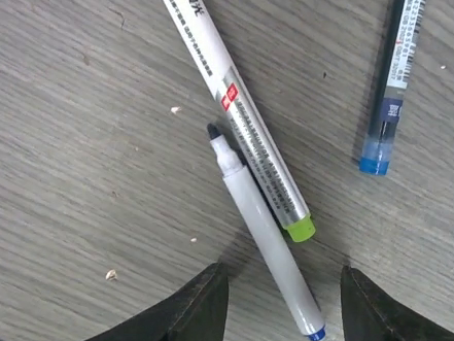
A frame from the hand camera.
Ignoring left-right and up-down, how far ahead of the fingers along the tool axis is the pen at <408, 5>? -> ~4.3 cm
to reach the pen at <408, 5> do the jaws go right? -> Yes
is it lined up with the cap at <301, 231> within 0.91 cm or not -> No
